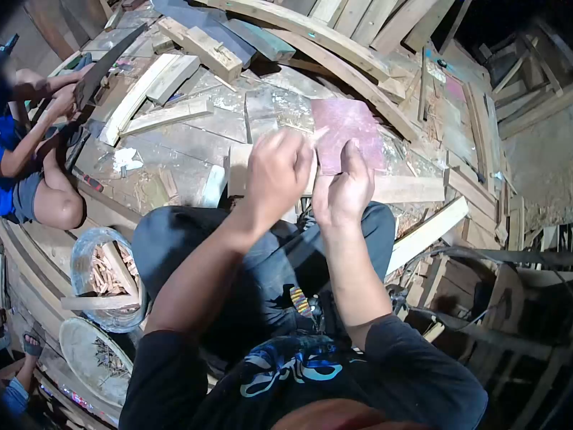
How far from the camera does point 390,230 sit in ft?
1.633

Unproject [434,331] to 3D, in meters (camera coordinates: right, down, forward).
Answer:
(0.524, 0.415, 0.564)

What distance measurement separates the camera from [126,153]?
63.5 centimetres

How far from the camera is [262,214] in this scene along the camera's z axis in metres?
0.269

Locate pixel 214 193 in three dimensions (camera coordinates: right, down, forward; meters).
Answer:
(-0.225, -0.066, 0.655)

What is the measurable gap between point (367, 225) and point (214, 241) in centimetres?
34.7

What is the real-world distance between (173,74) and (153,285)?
2.569ft

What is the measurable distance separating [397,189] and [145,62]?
4.224 feet

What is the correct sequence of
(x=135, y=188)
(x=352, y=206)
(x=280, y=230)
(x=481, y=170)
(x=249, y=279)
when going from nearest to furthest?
(x=352, y=206)
(x=249, y=279)
(x=280, y=230)
(x=135, y=188)
(x=481, y=170)

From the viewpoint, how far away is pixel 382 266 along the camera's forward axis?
0.487m

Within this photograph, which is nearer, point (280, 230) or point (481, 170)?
point (280, 230)

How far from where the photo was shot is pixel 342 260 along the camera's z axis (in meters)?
0.288

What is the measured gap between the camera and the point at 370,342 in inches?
11.31

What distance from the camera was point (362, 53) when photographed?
653mm

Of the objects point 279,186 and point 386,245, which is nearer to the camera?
point 279,186

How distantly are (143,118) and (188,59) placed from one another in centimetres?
29.9

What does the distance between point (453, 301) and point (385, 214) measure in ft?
2.465

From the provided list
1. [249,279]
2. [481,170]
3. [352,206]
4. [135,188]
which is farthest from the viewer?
[481,170]

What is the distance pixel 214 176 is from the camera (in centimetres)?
66.3

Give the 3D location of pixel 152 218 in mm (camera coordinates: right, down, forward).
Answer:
(-204, 7, 291)

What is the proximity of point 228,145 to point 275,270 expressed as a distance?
0.455 meters

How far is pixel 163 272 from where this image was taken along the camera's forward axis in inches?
10.77
